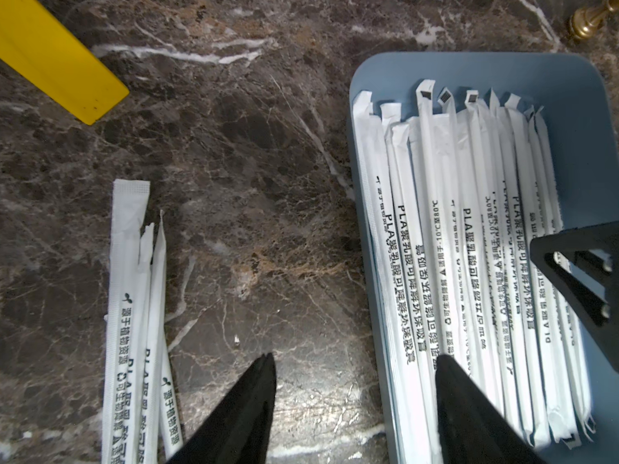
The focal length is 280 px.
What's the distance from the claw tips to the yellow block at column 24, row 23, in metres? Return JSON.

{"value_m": 0.200}

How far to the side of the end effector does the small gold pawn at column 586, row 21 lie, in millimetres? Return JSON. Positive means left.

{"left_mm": -203}

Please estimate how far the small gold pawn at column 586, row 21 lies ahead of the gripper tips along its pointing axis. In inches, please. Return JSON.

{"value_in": 8.4}

